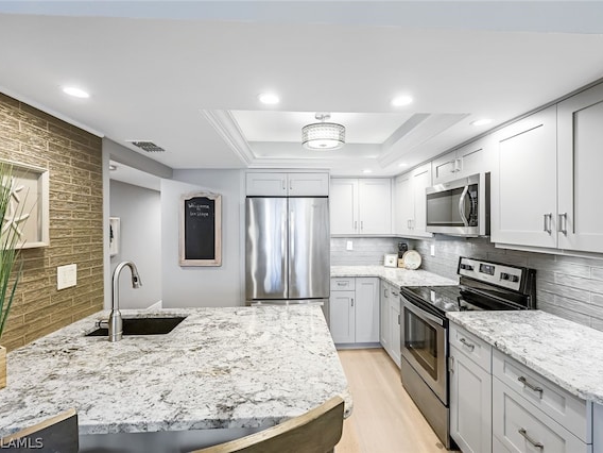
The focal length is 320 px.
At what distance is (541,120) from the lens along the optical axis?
1.74m

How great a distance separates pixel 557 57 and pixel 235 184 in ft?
9.82

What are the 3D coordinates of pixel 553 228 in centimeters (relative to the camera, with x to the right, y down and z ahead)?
(134, 1, 167)

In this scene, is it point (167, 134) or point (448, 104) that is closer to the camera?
point (448, 104)

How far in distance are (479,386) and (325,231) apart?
7.08ft

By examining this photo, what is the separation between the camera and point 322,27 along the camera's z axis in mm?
1038

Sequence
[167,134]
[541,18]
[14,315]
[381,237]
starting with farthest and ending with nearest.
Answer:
[381,237]
[167,134]
[14,315]
[541,18]

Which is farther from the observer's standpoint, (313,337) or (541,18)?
(313,337)

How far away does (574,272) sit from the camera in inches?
71.6

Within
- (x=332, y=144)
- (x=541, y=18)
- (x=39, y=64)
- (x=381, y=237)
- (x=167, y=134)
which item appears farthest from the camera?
(x=381, y=237)

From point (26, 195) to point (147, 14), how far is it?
1.19 m

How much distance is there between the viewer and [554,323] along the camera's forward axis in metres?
1.79

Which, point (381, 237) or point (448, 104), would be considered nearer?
point (448, 104)

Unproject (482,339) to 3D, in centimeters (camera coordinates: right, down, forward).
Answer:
(99, 62, 171)

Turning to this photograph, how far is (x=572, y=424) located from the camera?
118 cm

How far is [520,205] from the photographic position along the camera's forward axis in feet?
6.27

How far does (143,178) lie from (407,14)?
3.47 meters

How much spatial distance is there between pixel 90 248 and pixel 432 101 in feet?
7.48

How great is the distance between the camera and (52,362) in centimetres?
135

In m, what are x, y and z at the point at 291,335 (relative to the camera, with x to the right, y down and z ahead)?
(-0.05, 0.56, 1.64)

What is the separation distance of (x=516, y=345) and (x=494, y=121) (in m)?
1.35

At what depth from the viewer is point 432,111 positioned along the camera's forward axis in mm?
1798

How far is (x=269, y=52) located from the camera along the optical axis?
1194mm
